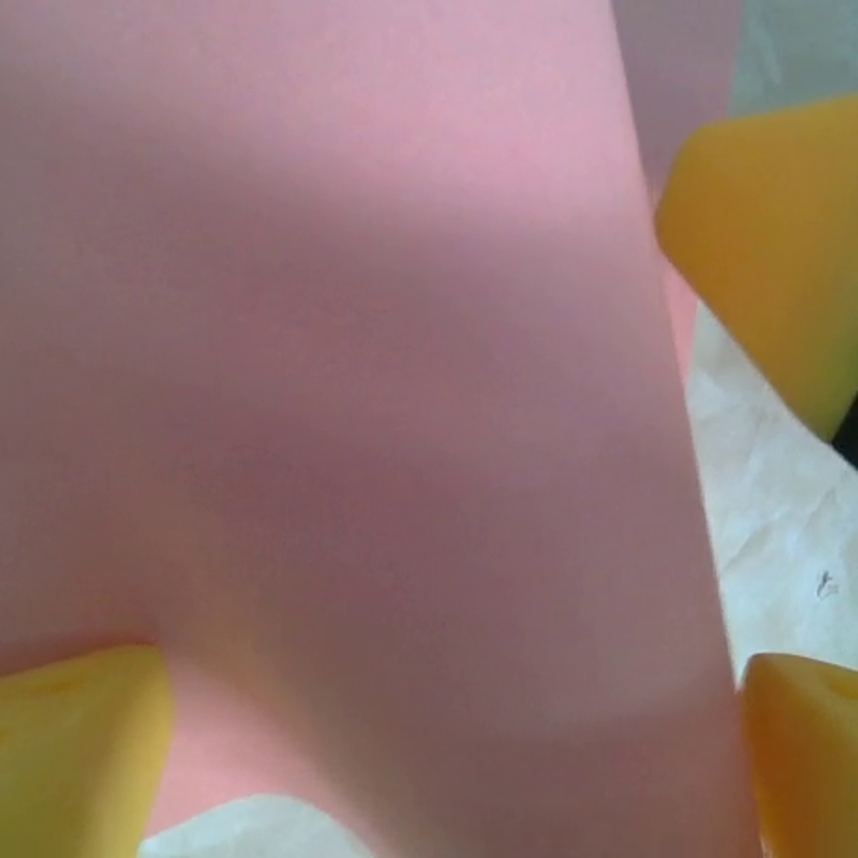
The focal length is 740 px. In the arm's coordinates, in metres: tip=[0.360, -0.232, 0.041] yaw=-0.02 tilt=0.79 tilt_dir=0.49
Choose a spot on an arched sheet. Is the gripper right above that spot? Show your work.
Arched sheet: pixel (291, 337)
Where the gripper would land: (451, 683)
Error right in the image ≈ -0.012 m
Error up in the image ≈ 0.044 m
Image right, in the arm's axes = (cos(yaw), sin(yaw)) = (cos(-0.02), sin(-0.02)) = (1.000, -0.020)
Image up, in the arm's axes = (-sin(yaw), cos(yaw)) = (0.020, 1.000)
Move = error right × image right + error up × image up = -0.012 × (1.000, -0.020) + 0.044 × (0.020, 1.000) = (-0.011, 0.044) m
Goal = tip + move = (0.360, -0.232) + (-0.011, 0.044) = (0.349, -0.188) m
Distance to move = √((-0.011)² + 0.044²) = 0.045 m
Lined up (within 0.02 m)? 0.045 ≥ 0.02, so no
